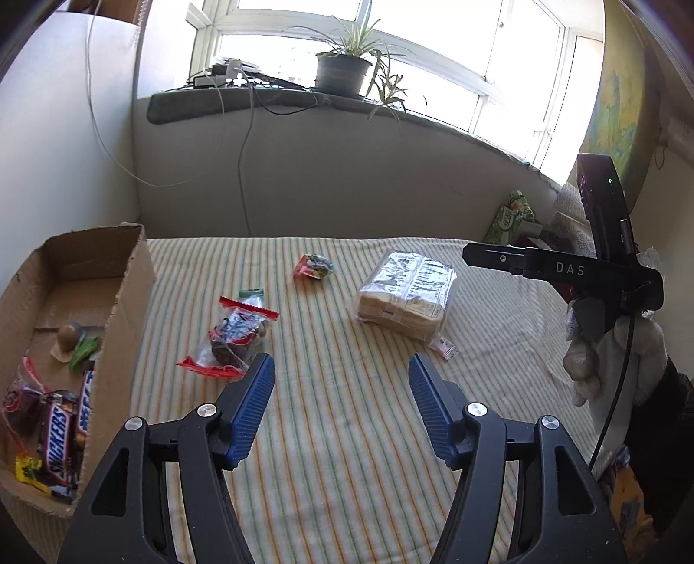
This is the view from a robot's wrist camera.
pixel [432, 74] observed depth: 109.9 cm
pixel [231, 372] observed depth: 16.7 cm
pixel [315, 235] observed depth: 73.6 cm
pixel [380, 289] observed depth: 24.8 cm
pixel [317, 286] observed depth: 28.6 cm
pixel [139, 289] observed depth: 18.6 cm
